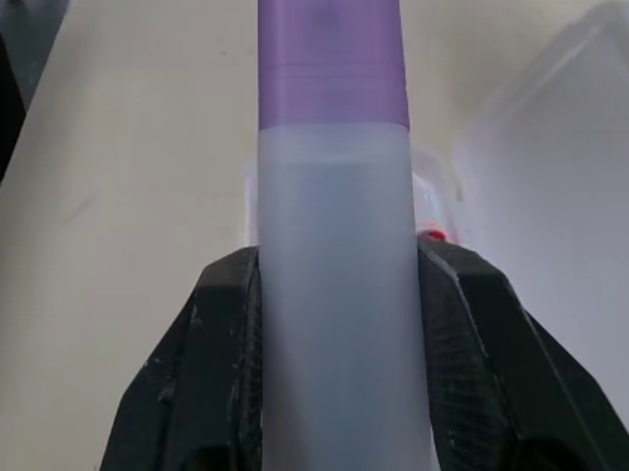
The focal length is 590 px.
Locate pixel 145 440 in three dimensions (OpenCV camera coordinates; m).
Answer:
(-0.018, 0.021, 0.061)

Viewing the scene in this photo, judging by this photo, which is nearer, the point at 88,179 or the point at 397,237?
the point at 397,237

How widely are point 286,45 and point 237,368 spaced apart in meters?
0.052

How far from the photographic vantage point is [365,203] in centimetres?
8.8

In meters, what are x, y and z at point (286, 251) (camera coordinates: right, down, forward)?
(-0.004, 0.002, 0.087)

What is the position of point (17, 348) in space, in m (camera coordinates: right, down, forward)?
(-0.129, 0.049, 0.249)

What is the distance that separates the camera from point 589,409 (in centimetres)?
6.3

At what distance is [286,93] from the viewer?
0.296 feet

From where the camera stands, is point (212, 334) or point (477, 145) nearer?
point (212, 334)

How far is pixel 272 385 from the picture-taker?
85 mm

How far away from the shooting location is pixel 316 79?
91mm

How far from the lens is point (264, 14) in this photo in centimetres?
9.4

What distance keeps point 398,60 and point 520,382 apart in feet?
0.177

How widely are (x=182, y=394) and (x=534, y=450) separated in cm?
3.7

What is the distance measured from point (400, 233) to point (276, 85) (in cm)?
3.0

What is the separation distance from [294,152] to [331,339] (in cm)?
2.8

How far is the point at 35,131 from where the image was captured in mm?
316

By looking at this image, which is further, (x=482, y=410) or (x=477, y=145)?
(x=477, y=145)

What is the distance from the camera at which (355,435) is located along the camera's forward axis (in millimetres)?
83

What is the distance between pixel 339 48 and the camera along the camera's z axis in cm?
9.2

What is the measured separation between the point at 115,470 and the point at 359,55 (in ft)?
0.221
